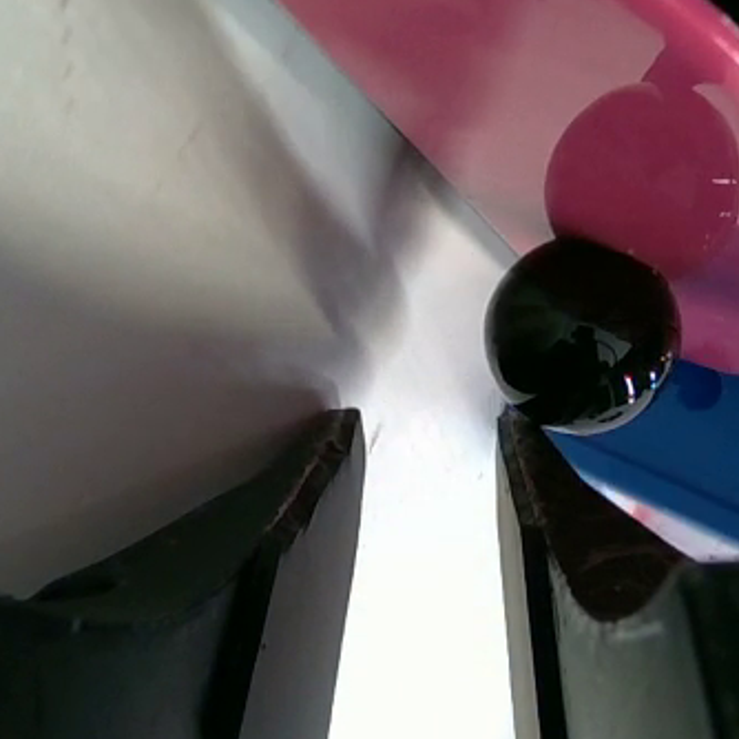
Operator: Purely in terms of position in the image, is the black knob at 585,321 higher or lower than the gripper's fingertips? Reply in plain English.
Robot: In the image, the black knob at 585,321 appears higher than the gripper's fingertips.
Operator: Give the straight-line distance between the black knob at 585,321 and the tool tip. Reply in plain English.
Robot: Measured at the fingertips, my distance to the black knob at 585,321 is 0.039 metres.
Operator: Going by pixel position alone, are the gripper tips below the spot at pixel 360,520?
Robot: No.
